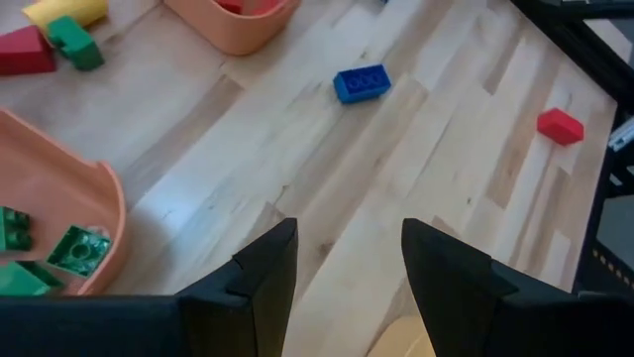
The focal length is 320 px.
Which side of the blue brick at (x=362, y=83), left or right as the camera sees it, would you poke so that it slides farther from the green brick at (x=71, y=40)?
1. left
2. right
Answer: 1. left
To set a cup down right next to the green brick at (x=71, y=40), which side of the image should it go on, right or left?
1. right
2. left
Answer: 2. left
